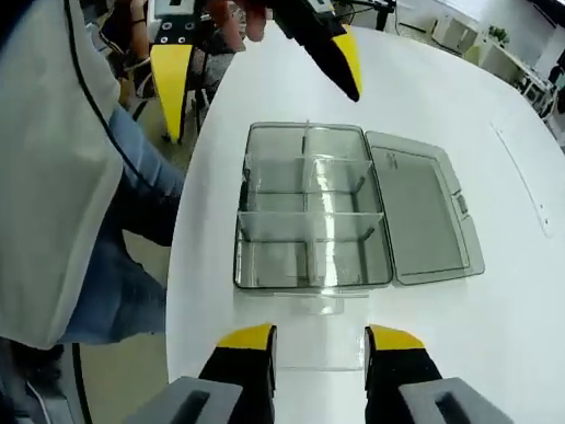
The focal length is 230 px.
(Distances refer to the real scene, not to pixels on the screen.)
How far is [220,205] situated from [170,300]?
10.9 centimetres

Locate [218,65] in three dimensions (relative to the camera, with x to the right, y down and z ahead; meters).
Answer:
(-0.282, -0.601, 0.787)

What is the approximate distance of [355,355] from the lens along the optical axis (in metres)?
0.163

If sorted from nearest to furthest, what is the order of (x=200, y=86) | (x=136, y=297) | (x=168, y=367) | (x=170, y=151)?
(x=168, y=367) → (x=136, y=297) → (x=200, y=86) → (x=170, y=151)

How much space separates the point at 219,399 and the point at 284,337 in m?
0.136

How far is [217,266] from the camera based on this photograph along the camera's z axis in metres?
0.205

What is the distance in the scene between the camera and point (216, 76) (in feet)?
2.626

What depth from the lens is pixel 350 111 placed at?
1.010ft

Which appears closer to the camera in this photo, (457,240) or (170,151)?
(457,240)

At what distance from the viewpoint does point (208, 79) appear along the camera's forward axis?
0.808 m

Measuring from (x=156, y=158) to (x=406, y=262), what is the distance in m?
0.435

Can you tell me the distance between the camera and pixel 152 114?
59.05 inches

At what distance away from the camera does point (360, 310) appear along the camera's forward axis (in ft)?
0.599

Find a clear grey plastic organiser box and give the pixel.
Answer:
(311,220)

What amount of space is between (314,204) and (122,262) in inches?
11.33

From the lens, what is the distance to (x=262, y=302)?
18.9 cm

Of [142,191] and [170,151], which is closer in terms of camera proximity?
[142,191]

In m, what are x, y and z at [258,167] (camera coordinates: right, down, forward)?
(-0.027, -0.050, 0.255)
